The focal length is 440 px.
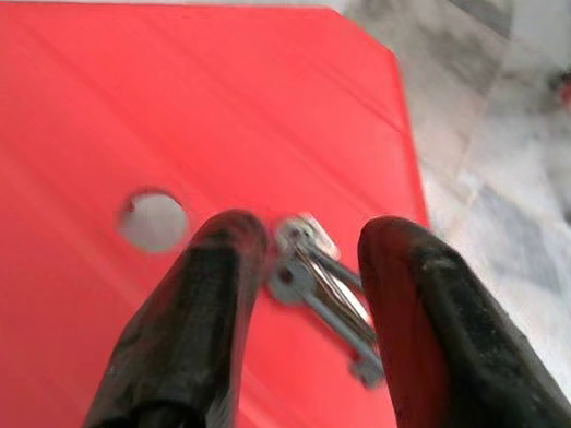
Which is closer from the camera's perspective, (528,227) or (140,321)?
(140,321)

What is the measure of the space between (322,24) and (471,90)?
65.0 cm

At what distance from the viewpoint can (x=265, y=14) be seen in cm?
25.7

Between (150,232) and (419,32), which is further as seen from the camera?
(419,32)

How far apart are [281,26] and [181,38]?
0.058 metres

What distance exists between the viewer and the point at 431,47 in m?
0.830

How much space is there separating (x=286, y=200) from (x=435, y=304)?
0.157m

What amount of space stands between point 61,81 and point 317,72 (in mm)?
138

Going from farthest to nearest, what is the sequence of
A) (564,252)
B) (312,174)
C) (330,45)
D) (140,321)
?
(564,252) → (330,45) → (312,174) → (140,321)

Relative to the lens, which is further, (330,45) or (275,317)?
(330,45)

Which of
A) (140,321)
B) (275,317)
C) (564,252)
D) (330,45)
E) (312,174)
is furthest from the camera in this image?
(564,252)

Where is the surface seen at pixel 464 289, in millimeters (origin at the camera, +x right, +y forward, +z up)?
(26, 63, -11)

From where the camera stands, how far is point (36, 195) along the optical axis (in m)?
0.207

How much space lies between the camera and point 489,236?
70.4 centimetres

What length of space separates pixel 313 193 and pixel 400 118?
69mm

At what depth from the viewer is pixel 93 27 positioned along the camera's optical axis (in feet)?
0.801

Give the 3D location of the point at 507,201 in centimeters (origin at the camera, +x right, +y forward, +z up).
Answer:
(37.4, 73.4, 2.1)

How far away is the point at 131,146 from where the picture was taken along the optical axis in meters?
0.221

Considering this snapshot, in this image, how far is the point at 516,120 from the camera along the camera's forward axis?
2.627ft

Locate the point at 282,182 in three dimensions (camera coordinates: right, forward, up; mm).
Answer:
(-2, 220, 15)

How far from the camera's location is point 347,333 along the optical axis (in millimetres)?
187

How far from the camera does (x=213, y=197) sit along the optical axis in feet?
0.702

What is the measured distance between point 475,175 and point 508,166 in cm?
6.8
